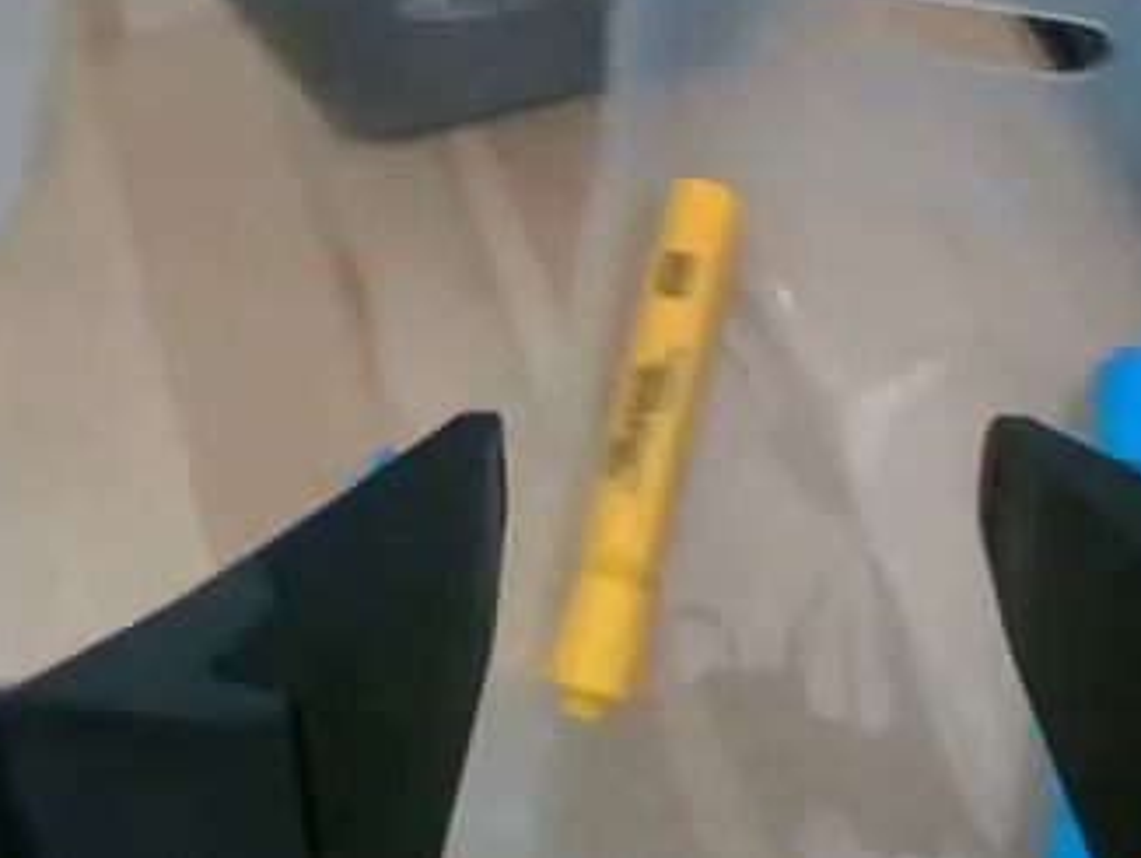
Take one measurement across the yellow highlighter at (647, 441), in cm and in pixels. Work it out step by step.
Physical size ≈ 12.1 cm
Endpoints: (582, 715), (709, 183)
Apparent size = √((709 - 582)² + (715 - 183)²) = 547 px
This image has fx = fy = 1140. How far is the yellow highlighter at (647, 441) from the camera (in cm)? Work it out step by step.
Distance from the camera = focal length × physical size / apparent size = 1140 × 12.1 / 547 = 25.2 cm
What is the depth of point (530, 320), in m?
0.281
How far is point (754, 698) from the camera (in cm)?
24.7
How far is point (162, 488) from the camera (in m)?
0.268
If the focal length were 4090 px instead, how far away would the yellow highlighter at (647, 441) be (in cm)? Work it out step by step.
Distance from the camera = focal length × physical size / apparent size = 4090 × 12.1 / 547 = 90.5 cm
